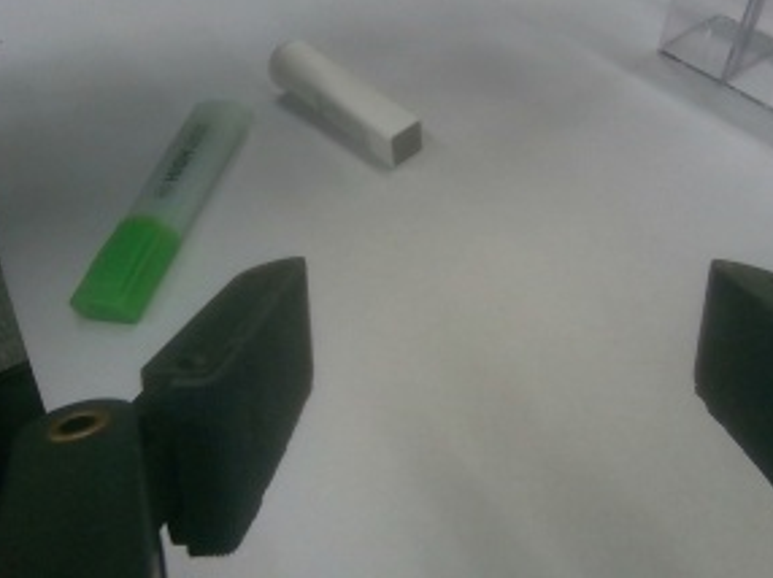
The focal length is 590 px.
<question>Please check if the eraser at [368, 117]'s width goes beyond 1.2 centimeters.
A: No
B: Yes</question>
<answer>B: Yes</answer>
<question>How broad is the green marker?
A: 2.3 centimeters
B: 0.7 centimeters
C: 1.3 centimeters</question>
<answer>A: 2.3 centimeters</answer>
